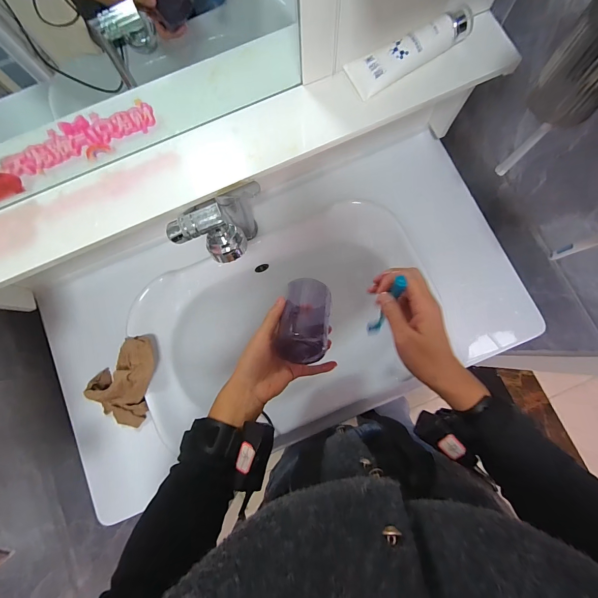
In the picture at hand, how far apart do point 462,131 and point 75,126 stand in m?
0.687

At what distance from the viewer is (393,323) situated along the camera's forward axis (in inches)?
13.70

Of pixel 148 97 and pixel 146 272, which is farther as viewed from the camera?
pixel 146 272

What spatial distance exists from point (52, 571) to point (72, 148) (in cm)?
62.4

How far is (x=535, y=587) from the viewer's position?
0.191 meters

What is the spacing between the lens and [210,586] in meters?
0.203

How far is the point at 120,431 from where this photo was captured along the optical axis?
1.927 feet

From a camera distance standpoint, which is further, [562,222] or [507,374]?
[507,374]

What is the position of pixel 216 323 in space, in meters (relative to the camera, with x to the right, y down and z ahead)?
(-0.167, 0.050, 0.653)

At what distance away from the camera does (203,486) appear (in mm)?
344

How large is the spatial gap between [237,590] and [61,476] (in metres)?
0.576

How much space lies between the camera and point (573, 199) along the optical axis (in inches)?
19.45

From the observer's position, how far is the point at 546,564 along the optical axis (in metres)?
0.208

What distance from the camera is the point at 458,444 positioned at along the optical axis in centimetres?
34.1

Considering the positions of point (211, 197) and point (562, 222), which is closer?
point (211, 197)

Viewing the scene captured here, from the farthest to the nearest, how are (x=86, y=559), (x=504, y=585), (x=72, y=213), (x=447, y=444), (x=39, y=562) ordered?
1. (x=86, y=559)
2. (x=39, y=562)
3. (x=72, y=213)
4. (x=447, y=444)
5. (x=504, y=585)

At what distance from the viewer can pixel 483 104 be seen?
1.942 ft

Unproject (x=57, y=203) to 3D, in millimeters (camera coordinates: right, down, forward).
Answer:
(-319, -126, 427)

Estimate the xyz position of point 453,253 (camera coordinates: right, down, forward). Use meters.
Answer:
(0.310, -0.091, 0.647)

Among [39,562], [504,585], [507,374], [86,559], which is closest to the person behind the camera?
[504,585]

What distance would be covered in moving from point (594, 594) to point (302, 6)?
53.0 cm

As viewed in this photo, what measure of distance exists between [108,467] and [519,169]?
2.961ft

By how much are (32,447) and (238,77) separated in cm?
70.8
